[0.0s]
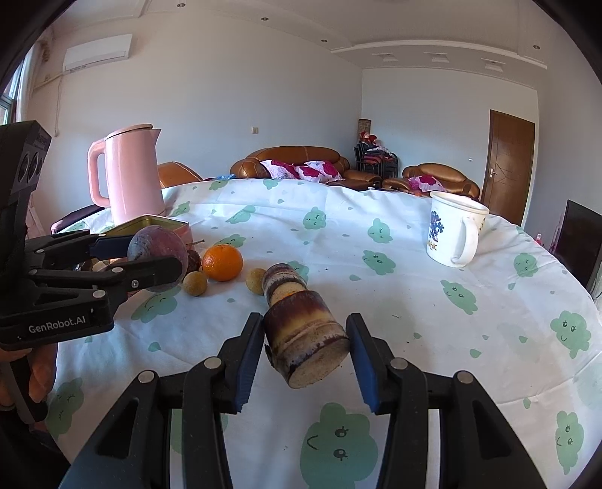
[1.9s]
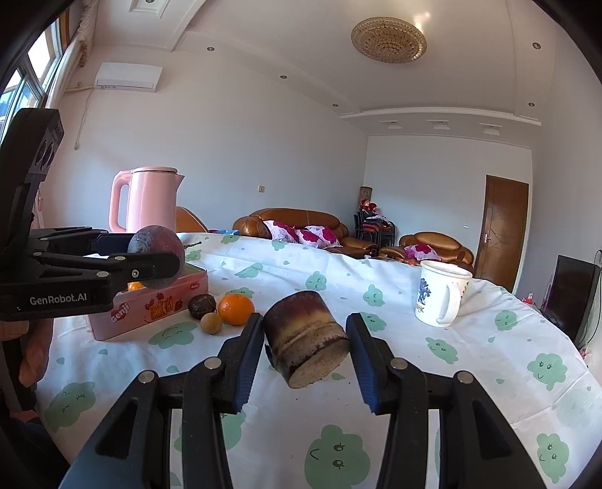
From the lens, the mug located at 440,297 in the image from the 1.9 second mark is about 0.31 m away.
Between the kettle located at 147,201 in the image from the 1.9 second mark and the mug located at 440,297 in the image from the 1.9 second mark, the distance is 0.61 m.
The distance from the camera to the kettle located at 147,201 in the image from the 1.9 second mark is 0.42 m.
